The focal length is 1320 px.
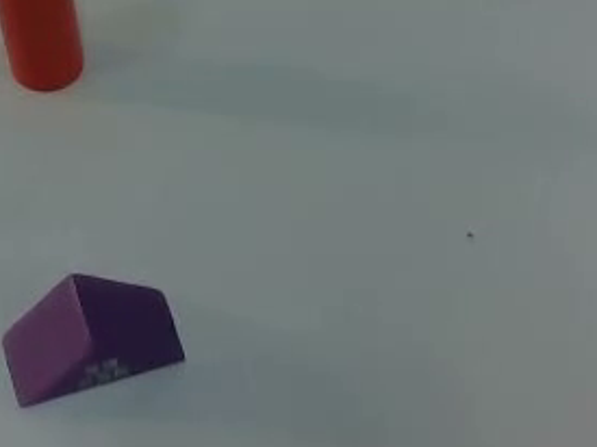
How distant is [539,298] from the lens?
470 millimetres

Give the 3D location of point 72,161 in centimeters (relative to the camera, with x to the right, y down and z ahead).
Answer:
(-8.5, -2.3, 49.3)

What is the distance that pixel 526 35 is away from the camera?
0.53 m

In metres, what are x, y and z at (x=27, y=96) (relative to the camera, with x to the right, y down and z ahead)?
(-0.106, -0.050, 0.509)

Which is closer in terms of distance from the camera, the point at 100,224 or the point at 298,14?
the point at 100,224

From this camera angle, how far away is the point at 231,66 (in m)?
0.52

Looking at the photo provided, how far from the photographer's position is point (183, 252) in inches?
18.67

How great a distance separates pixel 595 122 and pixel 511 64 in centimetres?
4.0

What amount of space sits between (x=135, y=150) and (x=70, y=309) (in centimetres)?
9.3

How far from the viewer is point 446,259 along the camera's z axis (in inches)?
18.79

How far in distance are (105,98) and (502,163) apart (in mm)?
152

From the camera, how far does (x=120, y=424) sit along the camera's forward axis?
437 millimetres

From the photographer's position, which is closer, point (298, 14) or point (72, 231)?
point (72, 231)

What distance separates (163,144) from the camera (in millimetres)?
499

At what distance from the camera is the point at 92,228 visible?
47.8cm

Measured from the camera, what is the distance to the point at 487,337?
0.46 meters

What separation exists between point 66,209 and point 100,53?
7.5cm

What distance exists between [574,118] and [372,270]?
0.10 m

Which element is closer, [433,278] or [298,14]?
[433,278]

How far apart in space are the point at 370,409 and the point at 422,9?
178mm

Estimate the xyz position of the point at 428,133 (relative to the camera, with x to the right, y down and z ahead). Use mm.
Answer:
(49, -34, 507)
